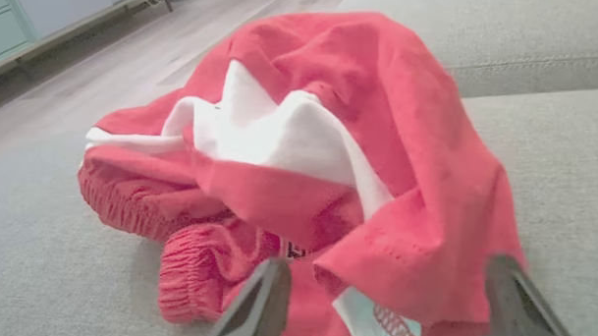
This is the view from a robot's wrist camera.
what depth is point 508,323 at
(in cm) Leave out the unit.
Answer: 8.0
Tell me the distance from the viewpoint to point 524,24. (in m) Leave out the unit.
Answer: 0.521
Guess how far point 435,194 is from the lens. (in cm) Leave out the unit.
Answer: 13.3
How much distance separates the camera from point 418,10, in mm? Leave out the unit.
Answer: 626
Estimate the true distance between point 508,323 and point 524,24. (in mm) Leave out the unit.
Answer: 523
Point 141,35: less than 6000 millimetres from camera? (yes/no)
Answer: yes
